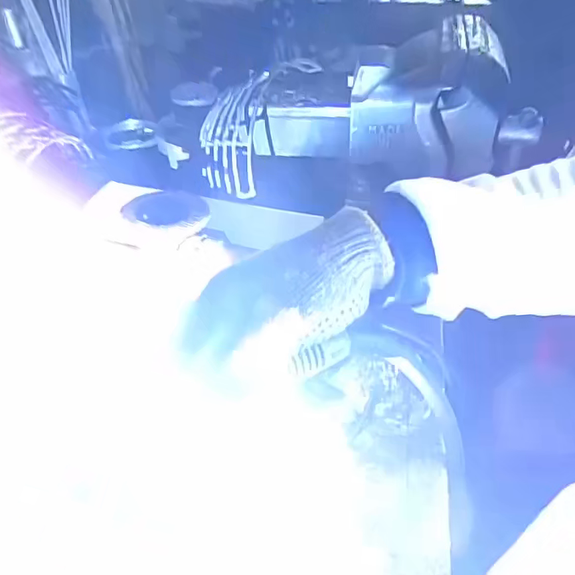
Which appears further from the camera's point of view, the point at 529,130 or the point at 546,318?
the point at 529,130

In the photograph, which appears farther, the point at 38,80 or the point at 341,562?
the point at 38,80

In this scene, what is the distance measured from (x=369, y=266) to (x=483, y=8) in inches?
42.47

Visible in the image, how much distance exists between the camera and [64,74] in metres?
0.780

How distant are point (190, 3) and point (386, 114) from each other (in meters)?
0.816

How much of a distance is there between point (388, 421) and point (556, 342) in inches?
6.40

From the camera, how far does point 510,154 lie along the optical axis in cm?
62.9

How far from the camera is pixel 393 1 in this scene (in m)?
1.078

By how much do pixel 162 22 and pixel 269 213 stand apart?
0.890 metres

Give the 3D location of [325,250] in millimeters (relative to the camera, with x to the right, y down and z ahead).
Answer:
(21, -21, 278)

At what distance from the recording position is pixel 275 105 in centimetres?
61.9

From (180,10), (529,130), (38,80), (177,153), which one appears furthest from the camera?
(180,10)

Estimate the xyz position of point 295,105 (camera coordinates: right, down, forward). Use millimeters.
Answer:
(9, -226, 616)

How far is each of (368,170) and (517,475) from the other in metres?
0.403

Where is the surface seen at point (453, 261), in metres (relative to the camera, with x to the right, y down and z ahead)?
(0.109, -0.017, 0.325)

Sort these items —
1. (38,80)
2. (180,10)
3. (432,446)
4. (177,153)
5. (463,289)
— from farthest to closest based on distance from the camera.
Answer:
(180,10) > (38,80) > (177,153) > (432,446) > (463,289)

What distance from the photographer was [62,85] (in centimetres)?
78.2

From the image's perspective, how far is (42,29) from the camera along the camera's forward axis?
2.338 ft

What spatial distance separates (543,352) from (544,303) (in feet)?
0.119

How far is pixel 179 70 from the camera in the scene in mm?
1349

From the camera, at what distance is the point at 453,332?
344mm

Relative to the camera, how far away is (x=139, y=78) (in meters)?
1.404

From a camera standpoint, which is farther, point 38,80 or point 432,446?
point 38,80
